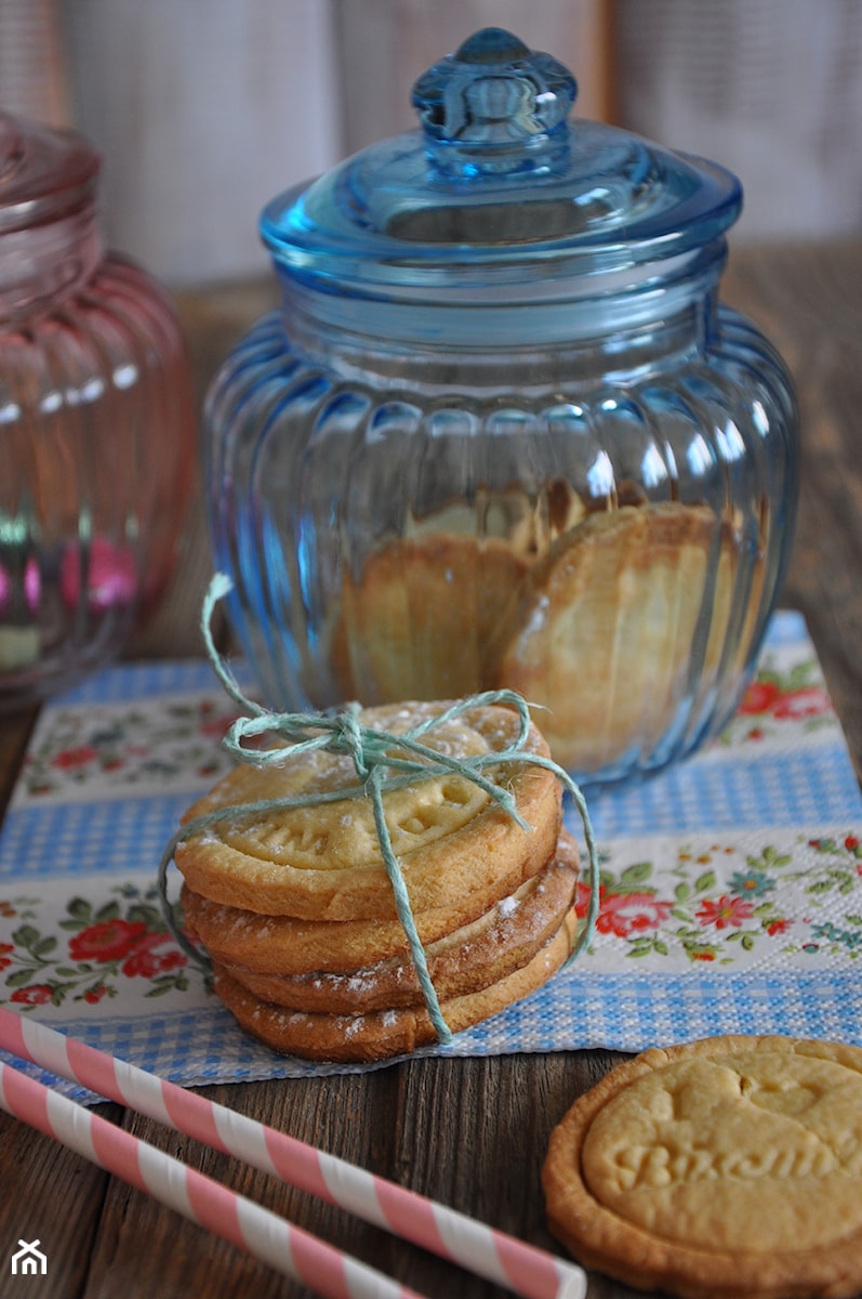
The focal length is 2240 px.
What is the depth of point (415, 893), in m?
0.415
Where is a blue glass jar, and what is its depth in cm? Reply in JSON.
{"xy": [507, 429], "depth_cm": 47.8}
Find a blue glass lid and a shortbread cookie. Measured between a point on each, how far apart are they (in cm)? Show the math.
Blue glass lid: pixel (499, 191), depth ≈ 46.5 cm
Shortbread cookie: pixel (347, 838), depth ≈ 42.6 cm
Gap in the image plane ≈ 13.4 cm
Depth gap = 46.5 − 42.6 = 3.9 cm
Distance = √(gap in the image plane² + depth gap²) = √(13.4² + 3.9²) = 14.0 cm
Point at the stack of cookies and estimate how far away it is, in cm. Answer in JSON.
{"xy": [343, 897], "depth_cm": 41.6}
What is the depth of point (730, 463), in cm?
48.8
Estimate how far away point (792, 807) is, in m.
0.508
